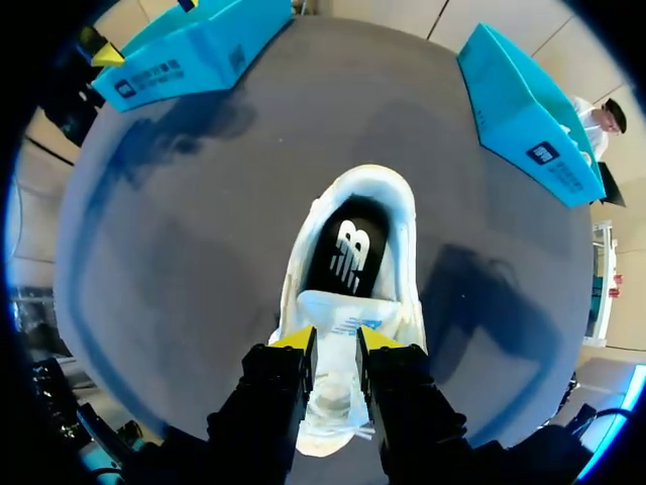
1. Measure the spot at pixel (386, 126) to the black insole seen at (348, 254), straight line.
7.5 inches
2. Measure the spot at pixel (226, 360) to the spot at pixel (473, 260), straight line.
13.2 inches
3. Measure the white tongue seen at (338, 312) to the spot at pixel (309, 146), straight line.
7.9 inches
